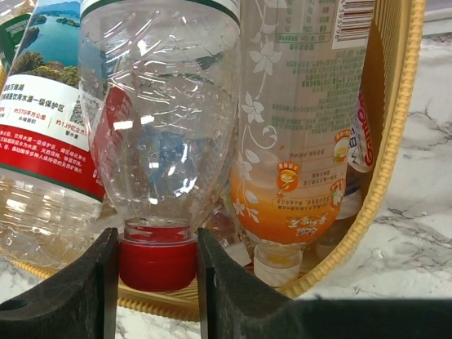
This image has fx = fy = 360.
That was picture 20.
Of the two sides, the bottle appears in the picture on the left.
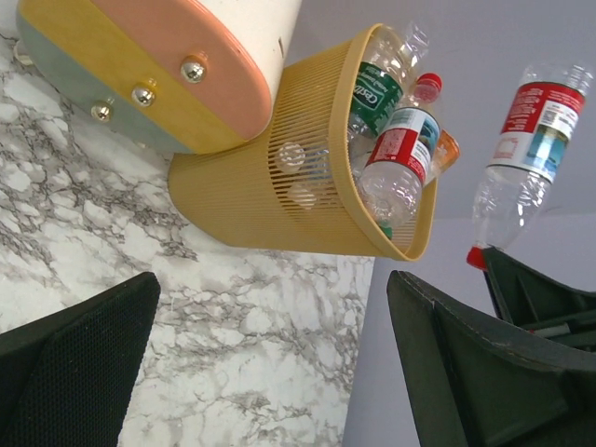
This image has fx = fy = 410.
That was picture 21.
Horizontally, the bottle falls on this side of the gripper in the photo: right
